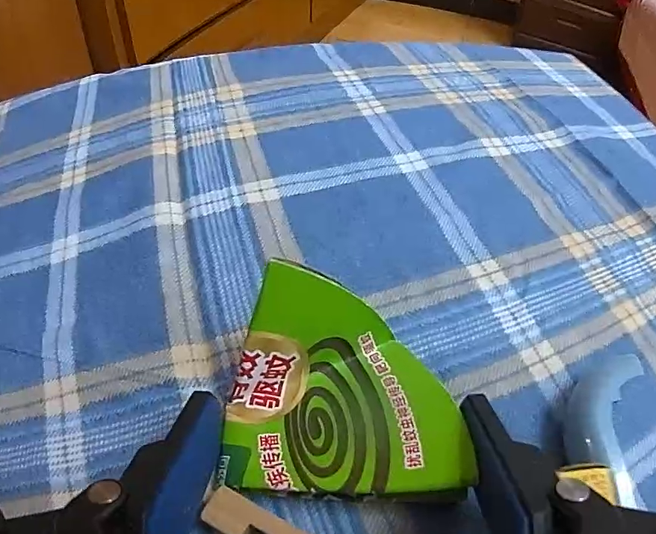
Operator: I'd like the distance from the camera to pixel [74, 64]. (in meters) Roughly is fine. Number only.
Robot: 0.62
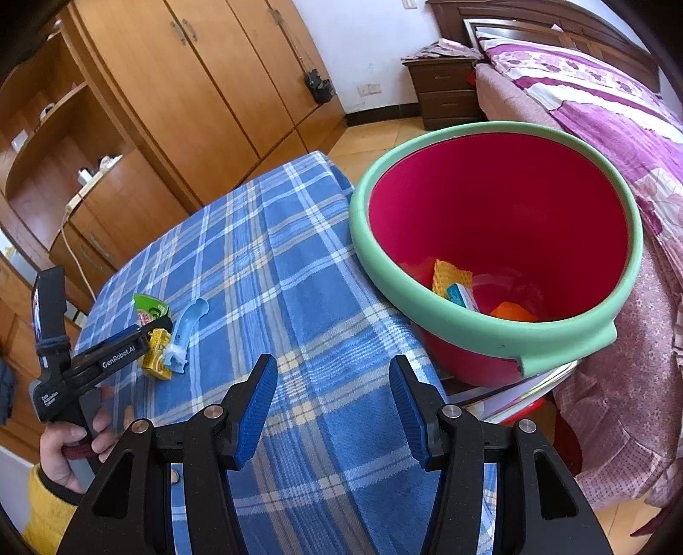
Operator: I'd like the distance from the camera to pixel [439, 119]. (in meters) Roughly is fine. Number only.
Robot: 1.34
